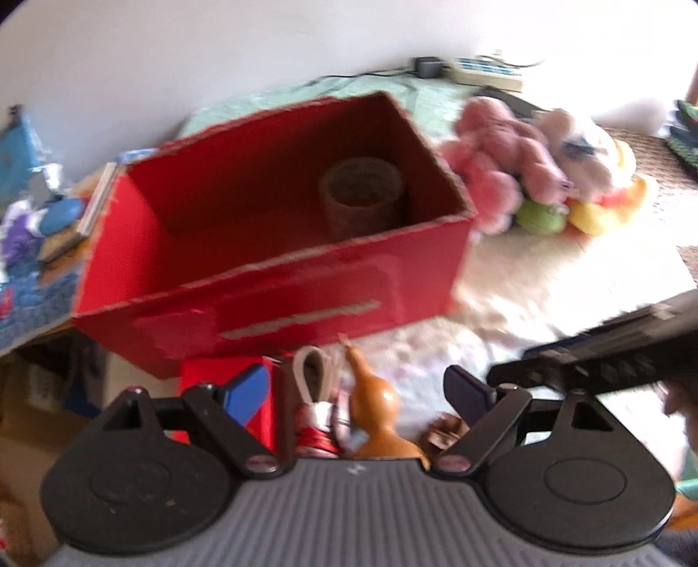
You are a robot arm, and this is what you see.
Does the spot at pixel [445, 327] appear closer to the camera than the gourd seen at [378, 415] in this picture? nope
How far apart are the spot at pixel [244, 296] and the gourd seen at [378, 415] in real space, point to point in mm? 121
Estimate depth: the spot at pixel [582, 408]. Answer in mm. 77
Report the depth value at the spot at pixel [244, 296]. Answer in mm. 190
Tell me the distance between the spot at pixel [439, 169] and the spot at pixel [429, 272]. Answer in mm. 74
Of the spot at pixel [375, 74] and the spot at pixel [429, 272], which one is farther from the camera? spot at pixel [375, 74]
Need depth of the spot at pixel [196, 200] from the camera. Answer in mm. 327
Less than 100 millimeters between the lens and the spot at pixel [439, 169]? nope
